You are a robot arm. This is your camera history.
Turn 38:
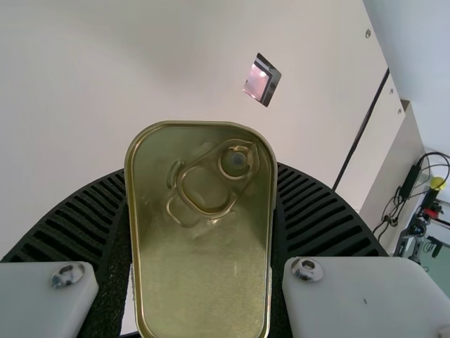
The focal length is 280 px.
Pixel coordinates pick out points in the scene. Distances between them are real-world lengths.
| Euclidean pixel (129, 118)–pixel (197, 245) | 191 millimeters |
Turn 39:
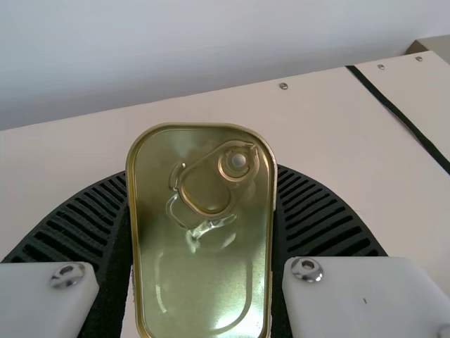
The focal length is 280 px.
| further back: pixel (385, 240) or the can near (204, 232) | pixel (385, 240) |
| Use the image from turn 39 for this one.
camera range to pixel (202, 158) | 102 millimeters |
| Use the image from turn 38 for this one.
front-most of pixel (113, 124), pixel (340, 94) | pixel (113, 124) |
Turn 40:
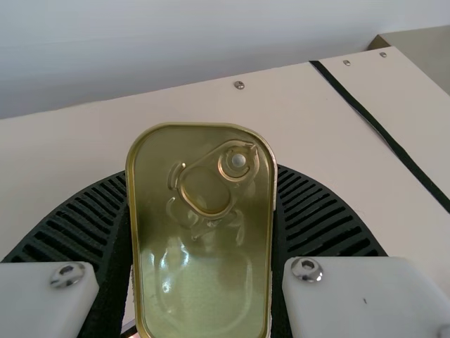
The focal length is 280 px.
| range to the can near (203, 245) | 105 millimeters |
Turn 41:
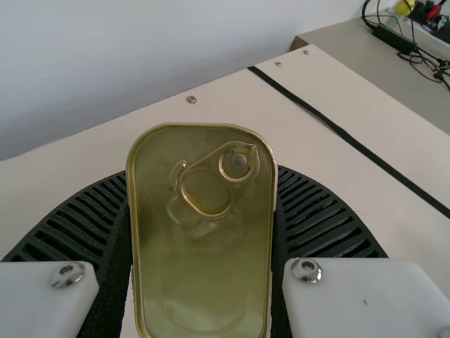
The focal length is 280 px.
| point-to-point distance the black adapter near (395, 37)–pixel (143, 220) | 1179 millimeters |
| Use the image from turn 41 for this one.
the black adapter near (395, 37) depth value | 972 millimeters |
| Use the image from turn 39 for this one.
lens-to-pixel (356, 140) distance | 405 millimeters |
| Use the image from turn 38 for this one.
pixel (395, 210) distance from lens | 1285 millimeters |
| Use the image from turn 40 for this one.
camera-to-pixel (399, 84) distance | 510 millimeters |
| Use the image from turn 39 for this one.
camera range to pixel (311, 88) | 449 millimeters |
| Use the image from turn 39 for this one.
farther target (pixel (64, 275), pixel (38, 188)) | pixel (38, 188) |
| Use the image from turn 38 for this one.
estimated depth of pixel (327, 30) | 427 millimeters |
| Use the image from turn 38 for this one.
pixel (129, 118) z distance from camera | 263 millimeters |
